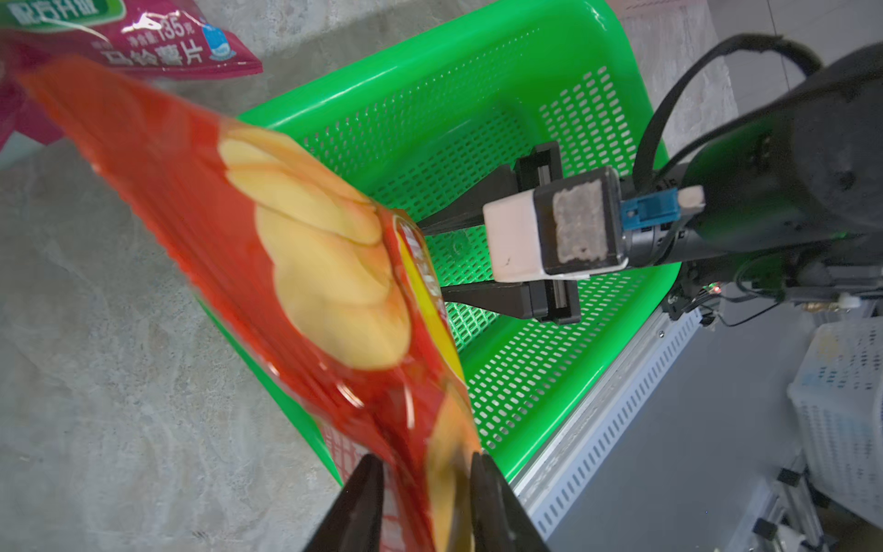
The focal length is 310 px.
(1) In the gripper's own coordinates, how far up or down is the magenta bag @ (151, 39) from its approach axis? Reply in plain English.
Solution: In the gripper frame, the vertical correction needed to align with the magenta bag @ (151, 39) is 12.4 cm up.
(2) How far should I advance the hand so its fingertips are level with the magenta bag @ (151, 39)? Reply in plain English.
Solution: Moving straight along its axis, the tool tip reaches the level of the magenta bag @ (151, 39) after 13.1 cm.
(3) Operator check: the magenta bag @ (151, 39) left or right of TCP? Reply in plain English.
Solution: To center on the magenta bag @ (151, 39), the arm must translate left.
